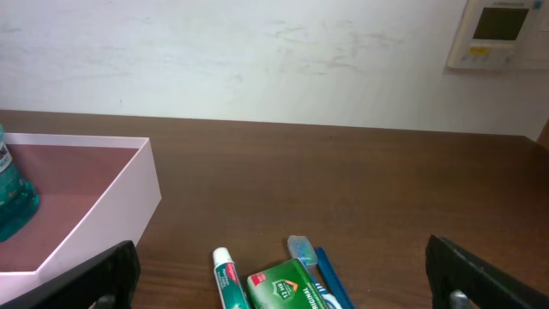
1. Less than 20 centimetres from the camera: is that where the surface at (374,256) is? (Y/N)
N
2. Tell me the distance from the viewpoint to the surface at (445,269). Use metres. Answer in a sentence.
The distance between the lens and the surface at (445,269) is 0.076 metres.
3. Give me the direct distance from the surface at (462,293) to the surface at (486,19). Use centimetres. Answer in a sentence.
The surface at (462,293) and the surface at (486,19) are 62.2 centimetres apart.
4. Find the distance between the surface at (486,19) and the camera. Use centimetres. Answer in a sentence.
The surface at (486,19) sits 50.5 centimetres from the camera.
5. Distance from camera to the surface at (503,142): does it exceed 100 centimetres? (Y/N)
N
